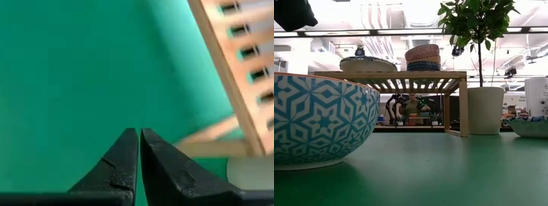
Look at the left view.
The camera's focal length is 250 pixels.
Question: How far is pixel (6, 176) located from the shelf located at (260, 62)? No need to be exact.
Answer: roughly 34 cm

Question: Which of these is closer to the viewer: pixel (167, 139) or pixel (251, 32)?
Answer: pixel (251, 32)

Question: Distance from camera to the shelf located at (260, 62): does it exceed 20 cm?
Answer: yep

